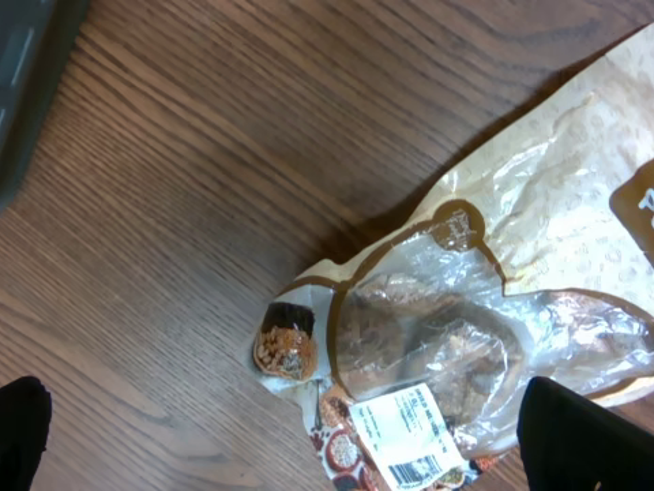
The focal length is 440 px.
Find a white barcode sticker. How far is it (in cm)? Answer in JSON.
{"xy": [403, 434], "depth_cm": 20.9}
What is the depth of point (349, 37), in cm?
20.4
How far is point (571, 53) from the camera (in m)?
0.188
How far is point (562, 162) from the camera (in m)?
0.176
